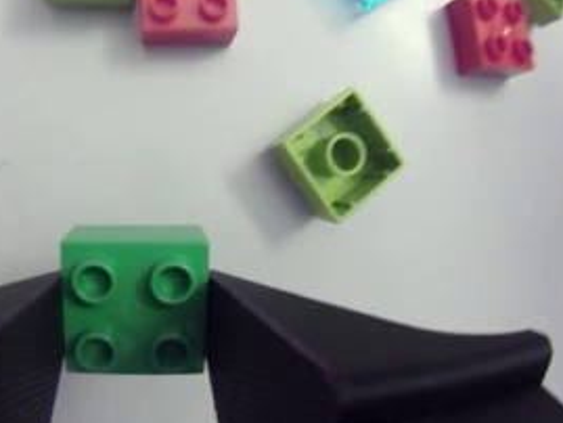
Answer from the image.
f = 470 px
How far is the dark green duplo brick at pixel (137,298) from me, looking through this camera?
(A) 39.5 cm
(B) 4.9 cm
(C) 9.8 cm
(D) 19.7 cm
(C)
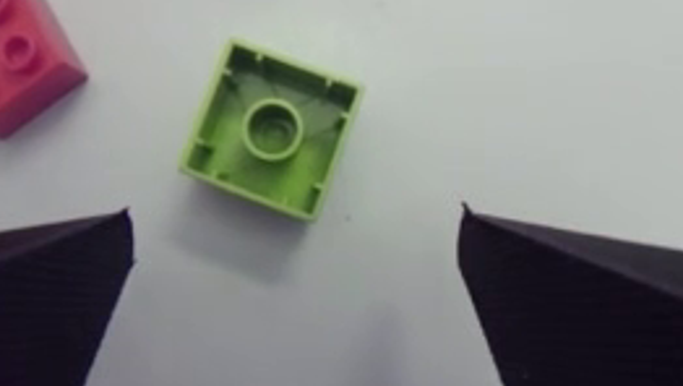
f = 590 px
How far is the spot at (222,275) from me, looking through this camera?
(A) 5.3 cm
(B) 14.7 cm
(C) 8.8 cm
(D) 24.4 cm
(B)
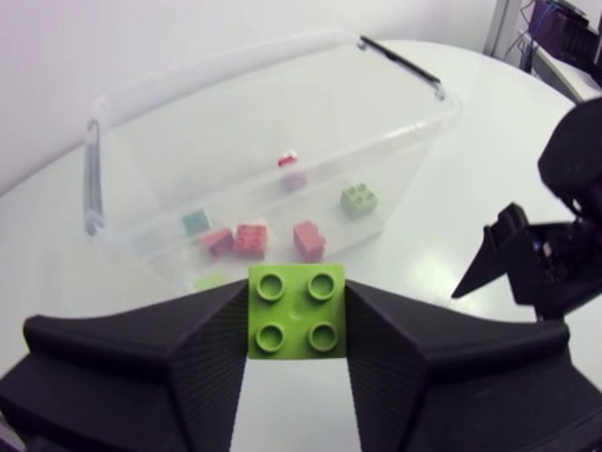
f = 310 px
How far is the lime green duplo brick at pixel (297,318) from me, looking through this camera?
(A) 9.5 cm
(B) 4.3 cm
(A)
